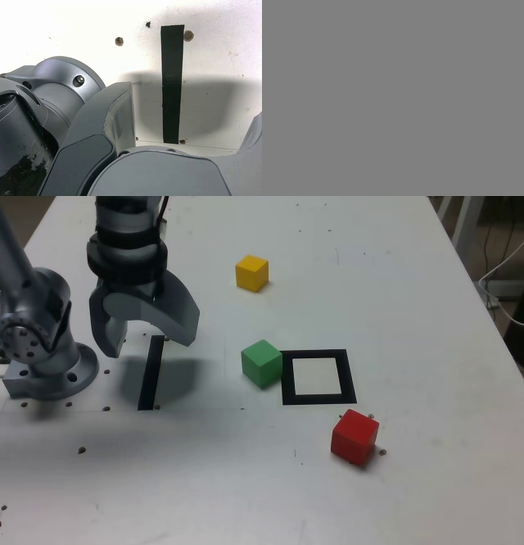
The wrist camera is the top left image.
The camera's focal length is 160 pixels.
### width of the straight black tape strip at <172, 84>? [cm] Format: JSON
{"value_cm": 2.0}

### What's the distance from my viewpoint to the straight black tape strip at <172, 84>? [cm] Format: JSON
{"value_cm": 17.0}

